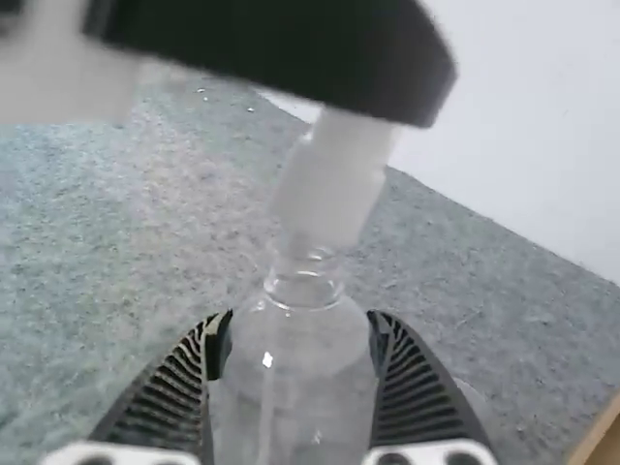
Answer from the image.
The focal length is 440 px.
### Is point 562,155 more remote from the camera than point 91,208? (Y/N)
Y.

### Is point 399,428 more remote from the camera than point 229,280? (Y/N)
N.

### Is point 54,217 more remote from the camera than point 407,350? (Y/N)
Y.

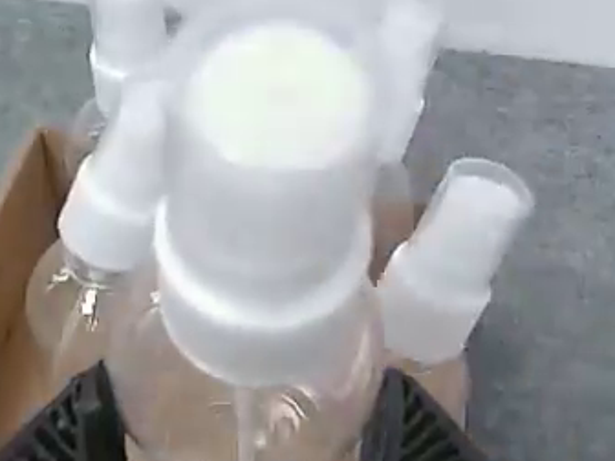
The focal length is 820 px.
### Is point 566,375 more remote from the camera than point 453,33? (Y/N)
N.

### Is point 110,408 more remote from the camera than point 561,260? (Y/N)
N.

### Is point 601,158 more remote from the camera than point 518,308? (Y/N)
Y.

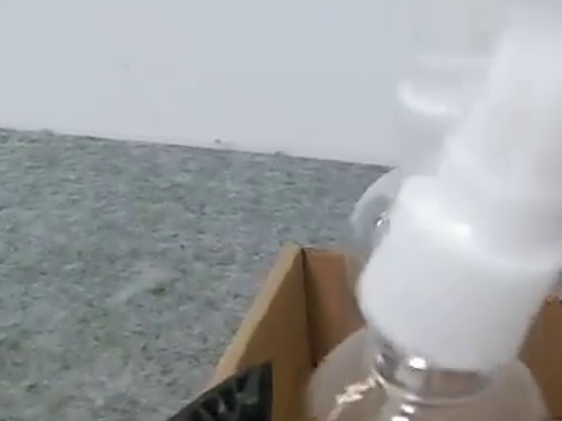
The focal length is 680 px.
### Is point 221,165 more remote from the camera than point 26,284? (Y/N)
Y.

